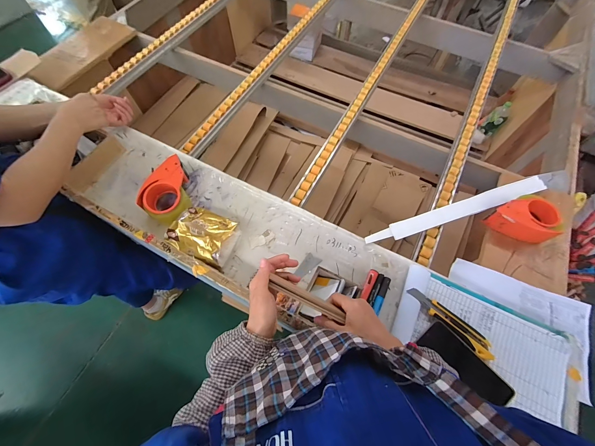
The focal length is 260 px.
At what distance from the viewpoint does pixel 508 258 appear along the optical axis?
630 mm

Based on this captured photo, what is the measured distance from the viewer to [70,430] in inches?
44.41

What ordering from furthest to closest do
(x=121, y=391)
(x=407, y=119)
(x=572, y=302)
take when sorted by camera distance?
(x=407, y=119), (x=121, y=391), (x=572, y=302)

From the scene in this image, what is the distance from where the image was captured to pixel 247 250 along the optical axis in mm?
596

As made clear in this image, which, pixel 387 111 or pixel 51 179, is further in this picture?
pixel 387 111

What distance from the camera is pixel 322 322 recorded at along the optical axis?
0.416 metres

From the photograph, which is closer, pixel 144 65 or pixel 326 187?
pixel 144 65

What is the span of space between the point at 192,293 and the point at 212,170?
38.67 inches

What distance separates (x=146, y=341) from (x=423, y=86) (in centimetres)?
226.7

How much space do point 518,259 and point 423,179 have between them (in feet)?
2.729

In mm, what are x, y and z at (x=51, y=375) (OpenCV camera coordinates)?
(-1220, 756, 1279)

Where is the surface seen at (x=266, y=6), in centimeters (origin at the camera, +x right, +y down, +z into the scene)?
(-22.4, -158.8, 188.9)

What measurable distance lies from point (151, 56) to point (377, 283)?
1.114m

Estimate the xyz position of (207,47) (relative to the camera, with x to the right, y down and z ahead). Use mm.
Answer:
(-562, -1100, 1615)

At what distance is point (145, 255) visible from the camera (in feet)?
2.457

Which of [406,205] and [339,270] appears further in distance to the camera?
[406,205]

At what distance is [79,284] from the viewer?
641 mm

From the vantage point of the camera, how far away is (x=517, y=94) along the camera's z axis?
138.8cm

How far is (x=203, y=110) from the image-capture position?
54.64 inches

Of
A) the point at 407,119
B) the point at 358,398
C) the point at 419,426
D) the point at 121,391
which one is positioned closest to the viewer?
the point at 419,426

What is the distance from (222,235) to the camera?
554mm

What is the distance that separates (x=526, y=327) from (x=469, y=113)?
0.637 m

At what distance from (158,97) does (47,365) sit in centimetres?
152.8
